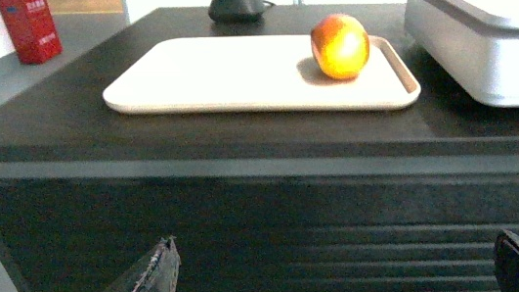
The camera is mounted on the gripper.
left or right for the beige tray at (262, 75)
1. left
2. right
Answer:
1
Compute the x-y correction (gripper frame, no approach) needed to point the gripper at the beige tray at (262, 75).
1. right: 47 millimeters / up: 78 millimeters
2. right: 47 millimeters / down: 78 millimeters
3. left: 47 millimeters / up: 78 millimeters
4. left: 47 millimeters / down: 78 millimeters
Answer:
4
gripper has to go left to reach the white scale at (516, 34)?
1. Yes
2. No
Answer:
2
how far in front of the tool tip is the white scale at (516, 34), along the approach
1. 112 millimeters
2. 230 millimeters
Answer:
2
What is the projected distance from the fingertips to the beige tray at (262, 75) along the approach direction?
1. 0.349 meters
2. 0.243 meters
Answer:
1
